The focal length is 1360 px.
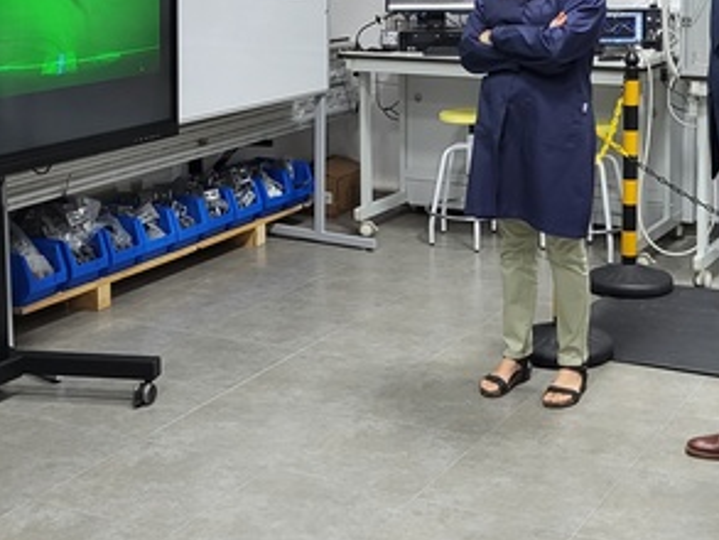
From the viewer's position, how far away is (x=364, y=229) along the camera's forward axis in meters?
6.11

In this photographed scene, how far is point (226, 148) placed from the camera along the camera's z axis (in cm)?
584

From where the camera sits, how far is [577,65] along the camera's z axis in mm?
3867

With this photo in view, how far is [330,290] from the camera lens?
5303 mm

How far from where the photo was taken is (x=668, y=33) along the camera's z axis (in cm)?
566

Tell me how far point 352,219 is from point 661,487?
10.6 ft

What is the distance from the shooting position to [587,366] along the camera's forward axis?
428 centimetres

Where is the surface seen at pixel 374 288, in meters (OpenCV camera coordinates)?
(0.06, 0.07, 5.33)

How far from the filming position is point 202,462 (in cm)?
367

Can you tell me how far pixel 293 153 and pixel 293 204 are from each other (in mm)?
651

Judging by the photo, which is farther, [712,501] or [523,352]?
[523,352]

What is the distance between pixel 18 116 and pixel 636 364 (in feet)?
6.80

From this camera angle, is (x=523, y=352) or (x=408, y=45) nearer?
(x=523, y=352)

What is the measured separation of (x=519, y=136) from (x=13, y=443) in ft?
5.44

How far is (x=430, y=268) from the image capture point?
564 cm

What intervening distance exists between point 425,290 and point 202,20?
4.42 ft

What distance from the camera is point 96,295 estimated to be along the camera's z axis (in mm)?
5098

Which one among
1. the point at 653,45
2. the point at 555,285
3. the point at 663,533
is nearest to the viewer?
the point at 663,533

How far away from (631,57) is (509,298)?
1.65 m

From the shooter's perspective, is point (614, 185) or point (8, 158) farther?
point (614, 185)

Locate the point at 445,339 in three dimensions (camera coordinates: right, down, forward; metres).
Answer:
(0.30, 0.24, 4.67)

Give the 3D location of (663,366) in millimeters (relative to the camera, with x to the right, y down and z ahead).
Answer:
(973, 308, 4350)

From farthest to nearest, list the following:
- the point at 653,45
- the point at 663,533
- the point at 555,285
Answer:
the point at 653,45, the point at 555,285, the point at 663,533
